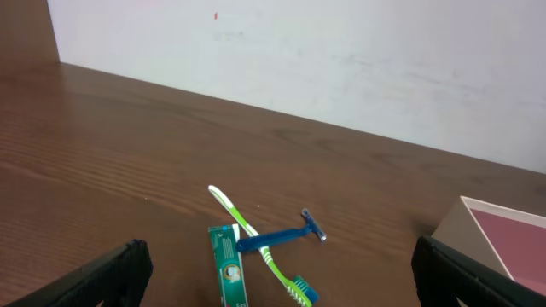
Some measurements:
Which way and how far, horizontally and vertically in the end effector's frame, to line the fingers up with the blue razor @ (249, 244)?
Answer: 0.026 metres left, 0.135 metres down
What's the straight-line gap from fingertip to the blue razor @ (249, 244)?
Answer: 0.199 metres
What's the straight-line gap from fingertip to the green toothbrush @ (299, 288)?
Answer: 0.188 metres
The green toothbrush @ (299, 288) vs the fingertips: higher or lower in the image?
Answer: lower
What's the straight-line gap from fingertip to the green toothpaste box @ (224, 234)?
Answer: 0.210 metres
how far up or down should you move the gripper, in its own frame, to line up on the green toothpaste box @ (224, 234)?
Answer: 0.133 metres down
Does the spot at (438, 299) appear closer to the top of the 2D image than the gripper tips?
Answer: no
